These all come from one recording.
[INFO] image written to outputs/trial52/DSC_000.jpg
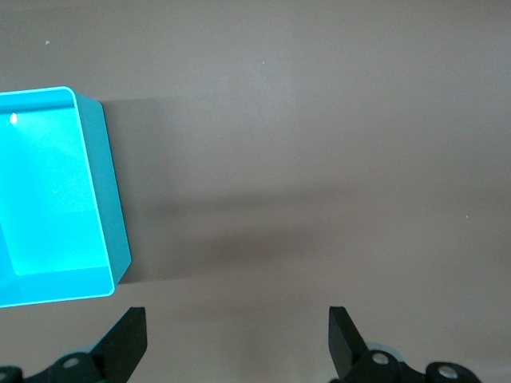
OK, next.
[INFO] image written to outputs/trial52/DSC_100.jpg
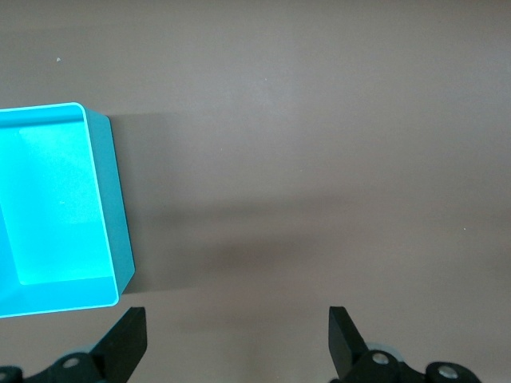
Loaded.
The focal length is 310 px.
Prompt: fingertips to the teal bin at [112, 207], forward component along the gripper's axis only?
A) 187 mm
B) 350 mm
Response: B

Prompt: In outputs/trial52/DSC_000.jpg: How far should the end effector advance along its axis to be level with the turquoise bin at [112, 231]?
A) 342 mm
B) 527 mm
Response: A

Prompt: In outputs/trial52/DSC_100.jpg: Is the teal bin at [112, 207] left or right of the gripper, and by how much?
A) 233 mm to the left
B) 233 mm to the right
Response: A

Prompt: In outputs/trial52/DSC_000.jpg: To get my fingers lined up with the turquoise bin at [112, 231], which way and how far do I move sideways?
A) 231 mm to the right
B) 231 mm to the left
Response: B

